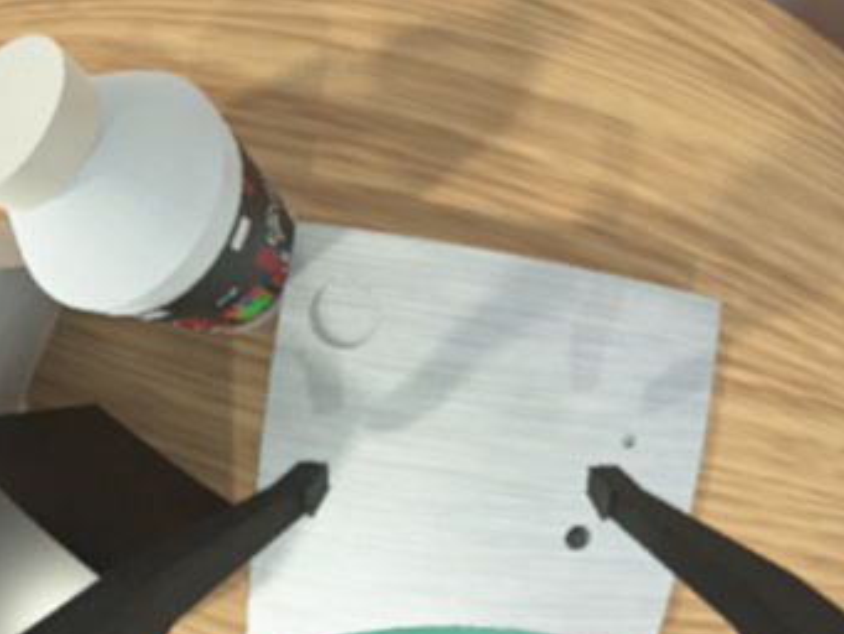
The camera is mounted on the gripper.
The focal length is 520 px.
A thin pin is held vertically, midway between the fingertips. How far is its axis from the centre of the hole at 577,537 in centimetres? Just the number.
5.6
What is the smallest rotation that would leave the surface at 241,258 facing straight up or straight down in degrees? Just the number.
90
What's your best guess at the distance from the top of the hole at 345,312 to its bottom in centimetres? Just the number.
0.3
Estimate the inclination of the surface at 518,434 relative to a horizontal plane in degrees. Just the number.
0
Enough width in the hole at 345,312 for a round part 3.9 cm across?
No.
